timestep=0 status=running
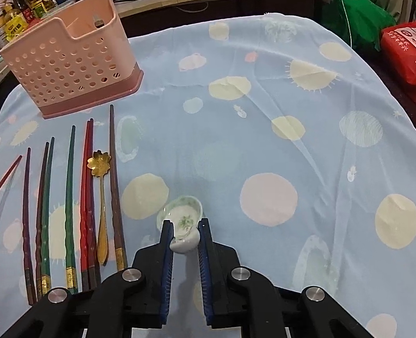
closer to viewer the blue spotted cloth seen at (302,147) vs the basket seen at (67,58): the blue spotted cloth
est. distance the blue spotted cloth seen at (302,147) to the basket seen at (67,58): 299 millimetres
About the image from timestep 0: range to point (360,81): 246 millimetres
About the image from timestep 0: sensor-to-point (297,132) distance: 223 millimetres
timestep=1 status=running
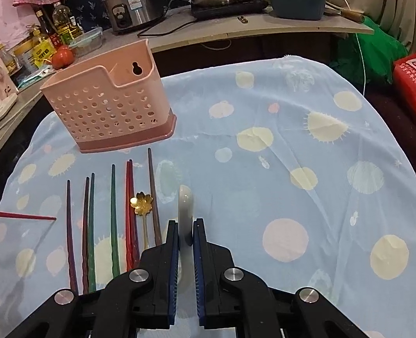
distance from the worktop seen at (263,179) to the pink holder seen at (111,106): 238 millimetres
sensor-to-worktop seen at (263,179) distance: 283 millimetres
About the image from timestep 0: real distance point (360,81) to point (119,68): 312 millimetres
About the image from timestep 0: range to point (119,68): 287 millimetres
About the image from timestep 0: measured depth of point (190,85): 297 millimetres
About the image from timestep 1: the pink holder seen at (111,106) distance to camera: 331 millimetres
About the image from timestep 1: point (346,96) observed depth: 346 millimetres
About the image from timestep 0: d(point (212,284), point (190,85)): 265 millimetres
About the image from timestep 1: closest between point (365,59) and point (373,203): point (373,203)
